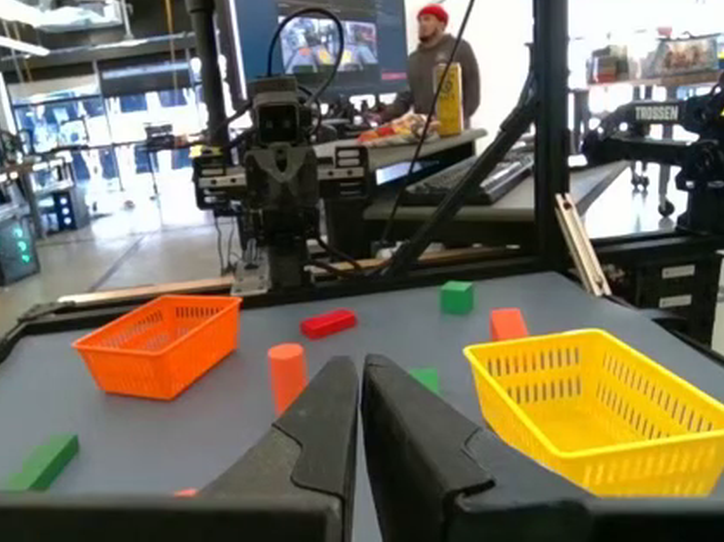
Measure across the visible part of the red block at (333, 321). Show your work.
True span ≈ 6.4 cm
Edges: (303, 332), (354, 315)
Span in the image = √((354 - 303)² + (332 - 315)²) = 54 px
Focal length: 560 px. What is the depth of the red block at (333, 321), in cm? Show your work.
Distance = focal length × true span / span in the image = 560 × 6.4 / 54 = 66.4 cm
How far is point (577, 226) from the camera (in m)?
0.70
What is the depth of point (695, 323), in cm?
78.1
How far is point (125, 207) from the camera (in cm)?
492.7
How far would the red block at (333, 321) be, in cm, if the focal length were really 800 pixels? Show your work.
Distance = focal length × true span / span in the image = 800 × 6.4 / 54 = 94.8 cm
